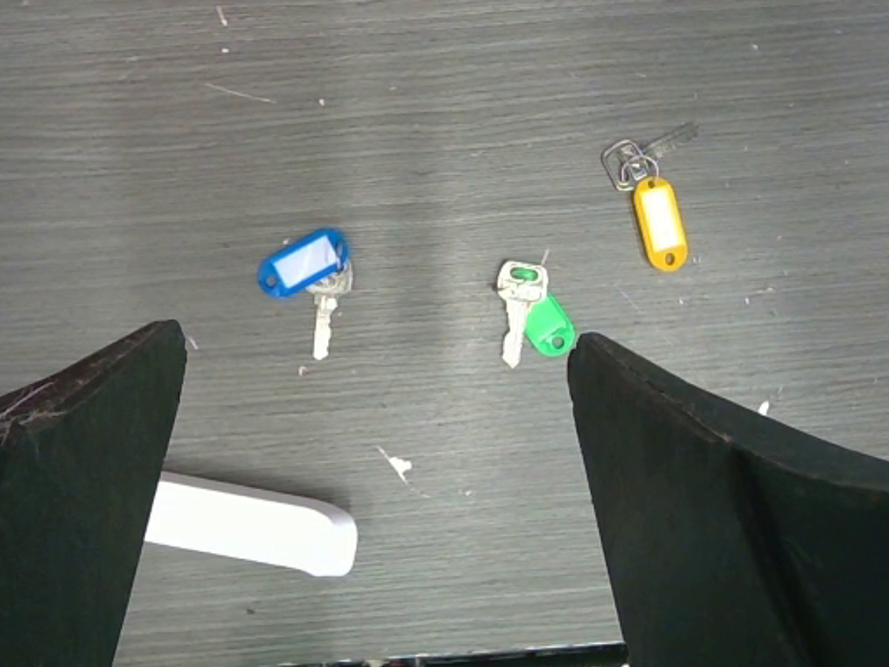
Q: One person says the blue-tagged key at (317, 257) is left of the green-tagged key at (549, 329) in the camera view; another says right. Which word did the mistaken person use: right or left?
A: right
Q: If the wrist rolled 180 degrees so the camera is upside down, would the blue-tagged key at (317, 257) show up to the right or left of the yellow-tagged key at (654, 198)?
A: right
